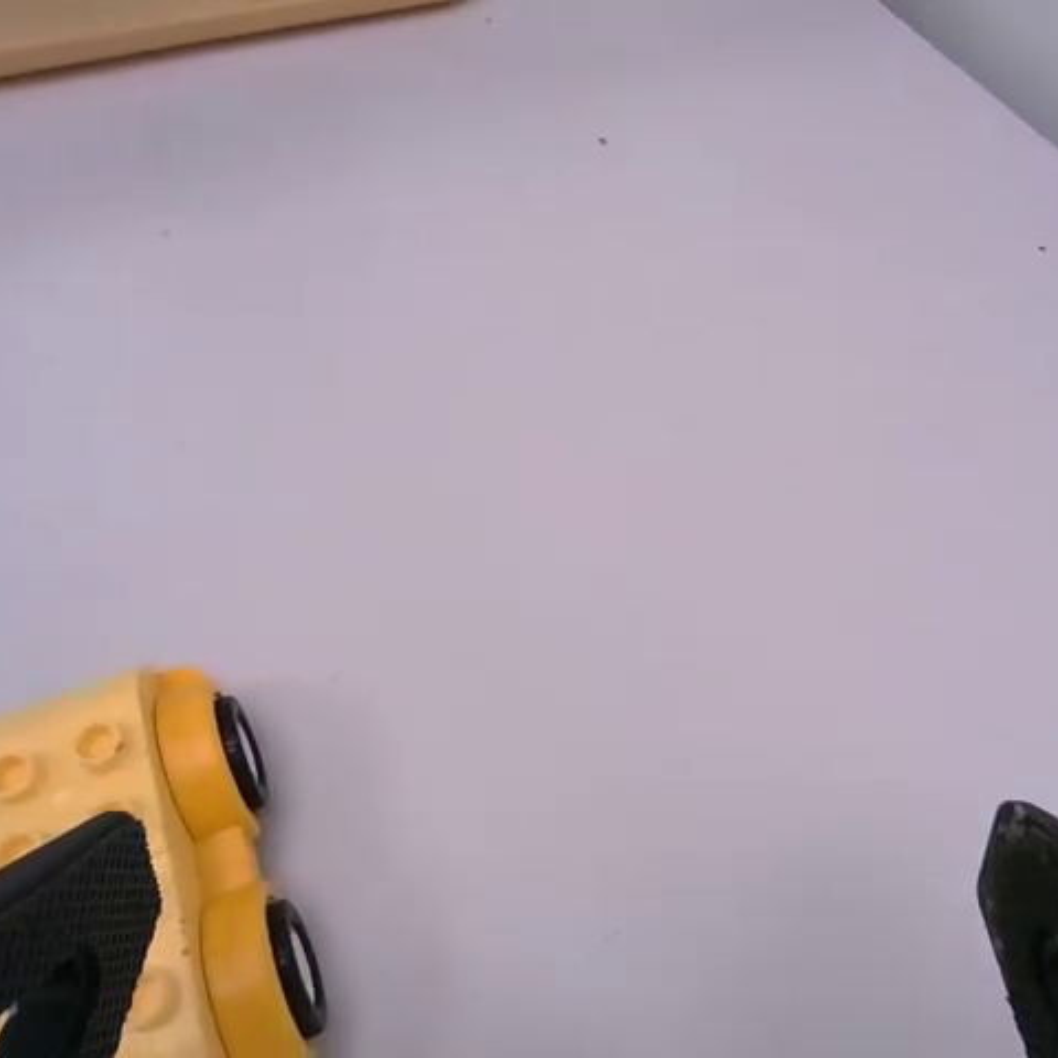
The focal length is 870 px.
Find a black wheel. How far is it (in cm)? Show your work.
Location: (239, 743)
Edge pixels: (223, 695), (261, 808)
Apparent size = √((261 - 223)² + (808 - 695)²) = 119 px
True size ≈ 2.6 cm
Distance = focal length × true size / apparent size = 870 × 2.6 / 119 = 19.0 cm
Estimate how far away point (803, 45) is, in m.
0.40
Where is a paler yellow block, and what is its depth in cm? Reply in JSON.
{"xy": [155, 748], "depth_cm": 17.1}
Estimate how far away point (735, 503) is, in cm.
25.3
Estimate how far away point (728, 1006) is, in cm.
18.3
